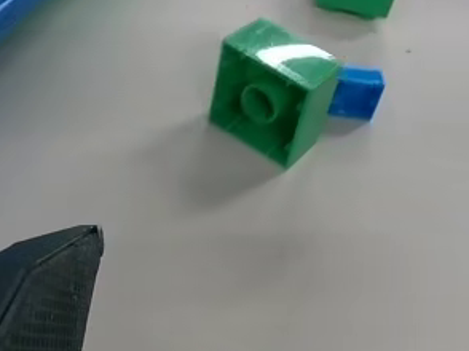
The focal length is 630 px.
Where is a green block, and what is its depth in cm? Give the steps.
Position in the image: (276, 82)
Opposite edges: (220, 64), (324, 119)
Size in pixels = sqrt((324 - 220)^2 + (119 - 64)^2) = 118 px
Real size ≈ 3.7 cm
Distance from the camera = focal length * real size / size in pixels = 630 * 3.7 / 118 = 19.8 cm
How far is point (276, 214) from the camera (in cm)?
19.2
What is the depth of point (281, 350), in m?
0.162
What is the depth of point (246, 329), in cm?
16.4
